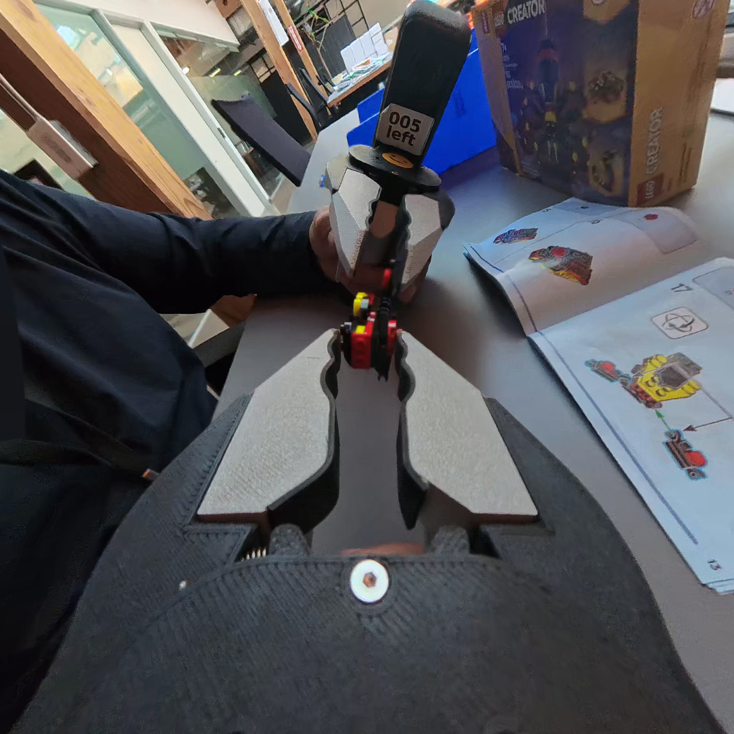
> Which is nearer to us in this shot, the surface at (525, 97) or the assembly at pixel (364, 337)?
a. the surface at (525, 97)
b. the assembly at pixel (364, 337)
b
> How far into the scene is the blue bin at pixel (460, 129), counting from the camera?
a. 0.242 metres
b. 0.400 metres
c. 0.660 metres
b
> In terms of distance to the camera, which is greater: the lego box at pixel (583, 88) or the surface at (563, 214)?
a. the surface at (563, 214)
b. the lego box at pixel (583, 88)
a
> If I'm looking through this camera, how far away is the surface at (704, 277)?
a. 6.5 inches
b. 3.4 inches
a
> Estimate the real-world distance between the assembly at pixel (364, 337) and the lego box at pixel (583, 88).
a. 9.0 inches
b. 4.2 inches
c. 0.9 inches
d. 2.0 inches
a
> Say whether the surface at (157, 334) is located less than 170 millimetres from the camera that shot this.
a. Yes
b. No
b
